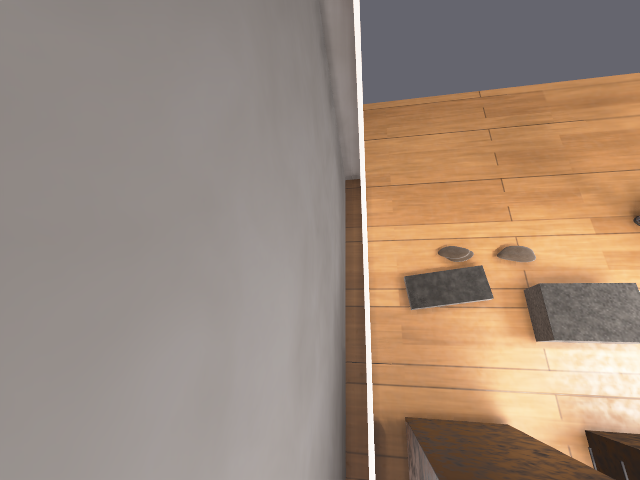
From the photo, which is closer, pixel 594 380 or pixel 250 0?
pixel 250 0

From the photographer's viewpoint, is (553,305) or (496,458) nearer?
(496,458)

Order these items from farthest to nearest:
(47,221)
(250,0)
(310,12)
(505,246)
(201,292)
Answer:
(505,246)
(310,12)
(250,0)
(201,292)
(47,221)

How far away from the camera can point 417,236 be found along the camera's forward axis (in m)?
2.201

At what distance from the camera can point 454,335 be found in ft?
6.211

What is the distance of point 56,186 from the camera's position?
0.164 metres

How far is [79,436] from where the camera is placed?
0.563 ft

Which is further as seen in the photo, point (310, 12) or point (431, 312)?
point (431, 312)

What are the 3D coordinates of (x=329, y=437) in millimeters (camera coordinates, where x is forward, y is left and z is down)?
(1137, -39, 813)

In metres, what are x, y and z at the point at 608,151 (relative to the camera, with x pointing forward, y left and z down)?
(2.198, -2.295, -0.704)

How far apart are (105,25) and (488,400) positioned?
2264 mm

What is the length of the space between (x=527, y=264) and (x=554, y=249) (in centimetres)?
22.7

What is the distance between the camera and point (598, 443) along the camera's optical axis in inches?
59.05

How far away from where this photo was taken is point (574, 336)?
5.276 feet

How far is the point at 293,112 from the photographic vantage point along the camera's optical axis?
2.379ft

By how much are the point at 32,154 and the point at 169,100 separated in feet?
0.457

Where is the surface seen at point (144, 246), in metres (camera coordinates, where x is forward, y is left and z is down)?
(0.227, 0.144, 0.005)

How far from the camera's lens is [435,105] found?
266.1cm

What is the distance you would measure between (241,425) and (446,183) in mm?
2392

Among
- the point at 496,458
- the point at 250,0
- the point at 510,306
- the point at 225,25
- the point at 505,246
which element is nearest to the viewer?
the point at 225,25

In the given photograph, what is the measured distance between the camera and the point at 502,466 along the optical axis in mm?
1012

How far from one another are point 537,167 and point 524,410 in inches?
70.95

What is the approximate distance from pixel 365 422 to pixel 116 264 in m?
2.021
